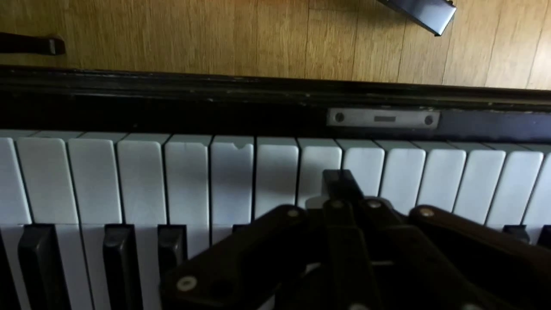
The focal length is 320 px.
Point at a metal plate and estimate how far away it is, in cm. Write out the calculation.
Location: (383, 118)
Edges: (327, 116), (438, 120)
Span in pixels = sqrt((438 - 327)^2 + (120 - 116)^2) = 111 px
Real span: about 6.8 cm
Distance = focal length * real span / span in pixels = 320 * 6.8 / 111 = 19.6 cm
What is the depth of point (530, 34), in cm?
91.5
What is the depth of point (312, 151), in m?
0.169
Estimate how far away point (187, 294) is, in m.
0.081
